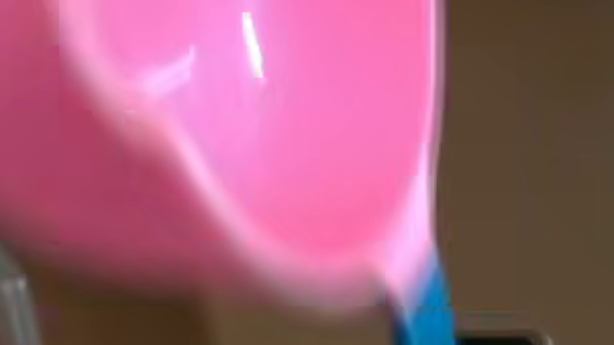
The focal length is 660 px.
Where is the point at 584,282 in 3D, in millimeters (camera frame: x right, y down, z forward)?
(321, 127, 728)

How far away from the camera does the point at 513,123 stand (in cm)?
78.7

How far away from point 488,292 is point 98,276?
0.43m

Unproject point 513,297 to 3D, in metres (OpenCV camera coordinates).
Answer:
(0.243, 0.146, 0.751)

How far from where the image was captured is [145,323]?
0.75 m

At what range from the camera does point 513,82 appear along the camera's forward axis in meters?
0.80

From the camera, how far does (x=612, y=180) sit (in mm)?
737

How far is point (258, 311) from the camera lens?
86.6 centimetres

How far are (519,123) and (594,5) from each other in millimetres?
170

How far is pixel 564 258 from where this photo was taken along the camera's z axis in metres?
0.74

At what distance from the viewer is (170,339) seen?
0.78 meters

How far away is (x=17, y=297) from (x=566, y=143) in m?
0.59

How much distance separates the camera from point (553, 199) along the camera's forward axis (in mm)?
755

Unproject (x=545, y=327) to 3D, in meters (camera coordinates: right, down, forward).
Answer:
(0.277, 0.180, 0.732)

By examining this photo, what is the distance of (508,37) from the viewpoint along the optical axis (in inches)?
31.76
